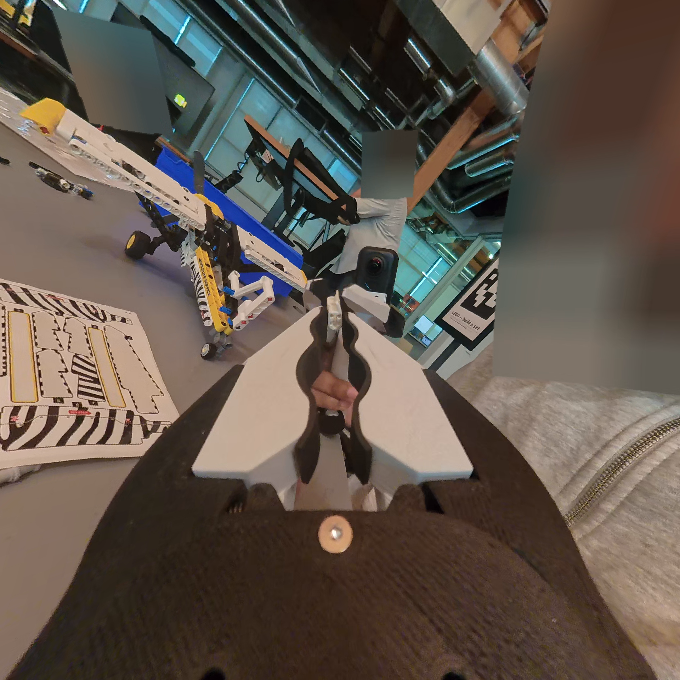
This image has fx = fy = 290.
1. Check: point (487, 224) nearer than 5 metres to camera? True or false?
True.
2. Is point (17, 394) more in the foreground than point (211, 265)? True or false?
True.
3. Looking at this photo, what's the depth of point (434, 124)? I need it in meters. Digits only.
3.54
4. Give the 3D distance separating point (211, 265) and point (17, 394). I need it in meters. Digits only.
0.18
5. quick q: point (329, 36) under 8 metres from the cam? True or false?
True.
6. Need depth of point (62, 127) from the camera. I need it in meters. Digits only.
0.20
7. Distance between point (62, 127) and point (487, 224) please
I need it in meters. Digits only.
4.47
